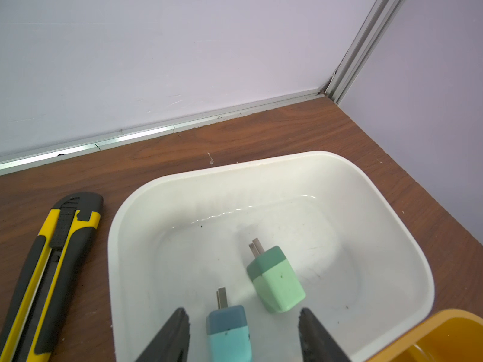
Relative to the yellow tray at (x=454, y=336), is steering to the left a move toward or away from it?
away from
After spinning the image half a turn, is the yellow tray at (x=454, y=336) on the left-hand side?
yes
